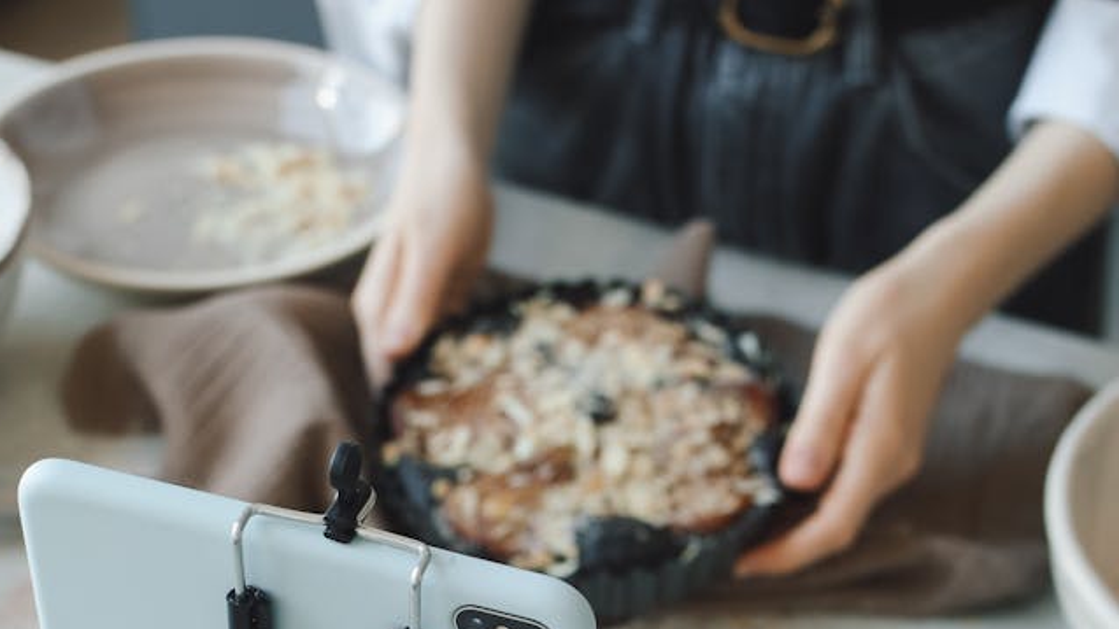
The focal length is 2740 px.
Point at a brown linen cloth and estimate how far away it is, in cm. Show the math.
Position in the image: (309, 400)
Opposite edges: (71, 365), (1039, 505)
Span in the image = √((1039 - 71)² + (505 - 365)²) = 978 px
Actual span ≈ 40.5 cm
Distance from the camera = focal length × actual span / span in the image = 2740 × 40.5 / 978 = 113.5 cm
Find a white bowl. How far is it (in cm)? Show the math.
Position in the image: (190, 153)
Opposite edges: (32, 177), (397, 142)
Span in the image = √((397 - 32)² + (177 - 142)²) = 367 px
Actual span ≈ 17.5 cm
Distance from the camera = focal length × actual span / span in the image = 2740 × 17.5 / 367 = 130.7 cm
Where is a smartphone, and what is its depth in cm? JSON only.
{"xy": [325, 628], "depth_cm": 73.2}
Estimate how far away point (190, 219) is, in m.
1.28
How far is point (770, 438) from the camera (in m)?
1.08
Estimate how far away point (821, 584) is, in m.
1.08
